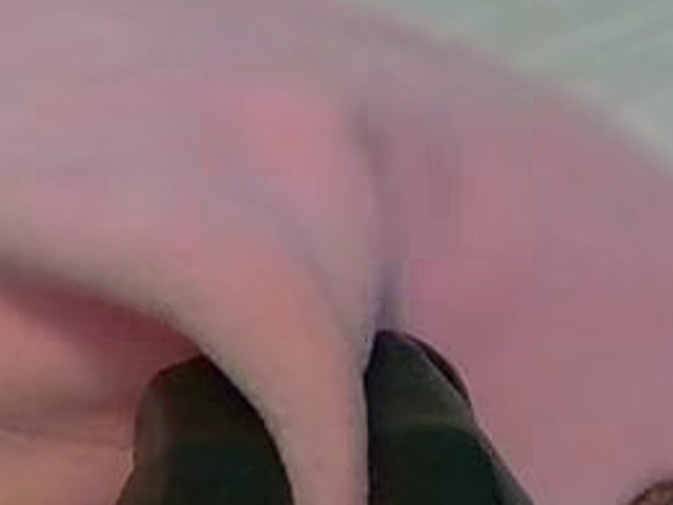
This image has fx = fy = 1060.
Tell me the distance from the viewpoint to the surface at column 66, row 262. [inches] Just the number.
3.6
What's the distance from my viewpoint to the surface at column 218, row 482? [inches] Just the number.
2.6
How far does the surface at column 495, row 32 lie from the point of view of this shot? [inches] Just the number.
21.3
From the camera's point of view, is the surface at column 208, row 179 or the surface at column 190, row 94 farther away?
surface at column 190, row 94
